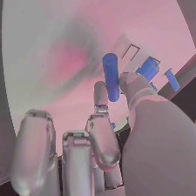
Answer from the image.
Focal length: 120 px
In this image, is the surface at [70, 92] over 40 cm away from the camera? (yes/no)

No

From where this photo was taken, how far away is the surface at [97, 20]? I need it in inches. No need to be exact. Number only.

4

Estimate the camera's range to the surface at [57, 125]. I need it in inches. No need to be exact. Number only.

8

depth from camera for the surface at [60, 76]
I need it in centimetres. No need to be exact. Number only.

13

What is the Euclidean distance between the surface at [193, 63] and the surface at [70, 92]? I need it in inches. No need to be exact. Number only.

16

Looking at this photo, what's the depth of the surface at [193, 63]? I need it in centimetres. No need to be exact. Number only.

32

